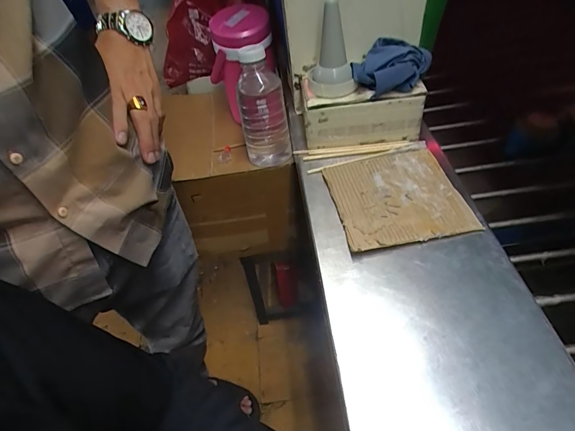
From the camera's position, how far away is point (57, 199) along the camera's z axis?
400 millimetres

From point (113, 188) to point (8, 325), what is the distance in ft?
1.039

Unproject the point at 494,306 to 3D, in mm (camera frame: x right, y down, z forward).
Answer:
(238, 104, 433)

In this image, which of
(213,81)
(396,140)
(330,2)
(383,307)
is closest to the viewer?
(383,307)

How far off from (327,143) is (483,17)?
0.464m

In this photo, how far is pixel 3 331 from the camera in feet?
0.544

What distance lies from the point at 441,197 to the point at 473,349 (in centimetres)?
22.7

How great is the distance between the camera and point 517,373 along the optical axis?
0.378 meters

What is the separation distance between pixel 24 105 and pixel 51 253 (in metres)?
0.168

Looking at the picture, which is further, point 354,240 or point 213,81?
point 213,81

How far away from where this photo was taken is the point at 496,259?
475 mm

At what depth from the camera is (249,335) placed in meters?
1.324

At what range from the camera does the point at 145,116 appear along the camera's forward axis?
1.696ft

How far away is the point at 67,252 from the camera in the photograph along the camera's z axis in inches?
17.23

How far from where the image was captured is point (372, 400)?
37.5 centimetres

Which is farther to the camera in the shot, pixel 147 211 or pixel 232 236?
pixel 232 236

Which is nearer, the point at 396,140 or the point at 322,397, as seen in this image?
the point at 396,140

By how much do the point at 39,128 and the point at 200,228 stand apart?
1.792 feet

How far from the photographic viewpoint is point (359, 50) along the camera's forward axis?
2.160 feet

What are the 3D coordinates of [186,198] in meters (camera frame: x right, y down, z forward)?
(-0.221, -0.038, 0.827)

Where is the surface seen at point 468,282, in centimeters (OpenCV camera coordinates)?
(22.0, 8.2, 45.8)

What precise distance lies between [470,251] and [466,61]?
52.3cm

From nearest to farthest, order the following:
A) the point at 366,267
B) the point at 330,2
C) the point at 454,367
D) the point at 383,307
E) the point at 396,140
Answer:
the point at 454,367 → the point at 383,307 → the point at 366,267 → the point at 330,2 → the point at 396,140
